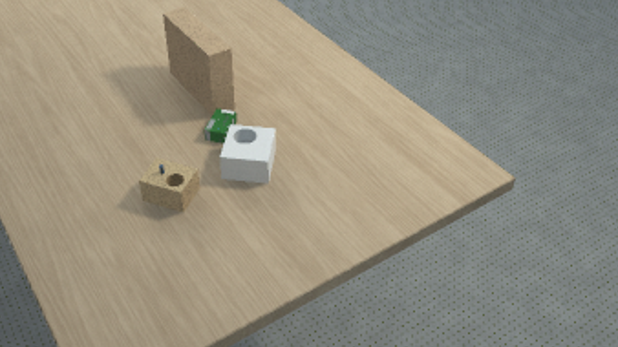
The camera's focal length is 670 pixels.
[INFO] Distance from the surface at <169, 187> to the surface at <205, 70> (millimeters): 253
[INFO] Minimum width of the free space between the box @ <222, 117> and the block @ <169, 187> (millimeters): 115
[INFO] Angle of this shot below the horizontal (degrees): 43
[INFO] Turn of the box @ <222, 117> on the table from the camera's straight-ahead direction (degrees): 12
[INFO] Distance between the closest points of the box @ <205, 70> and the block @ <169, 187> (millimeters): 178
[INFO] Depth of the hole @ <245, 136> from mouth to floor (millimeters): 26
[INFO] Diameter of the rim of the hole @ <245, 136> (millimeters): 40
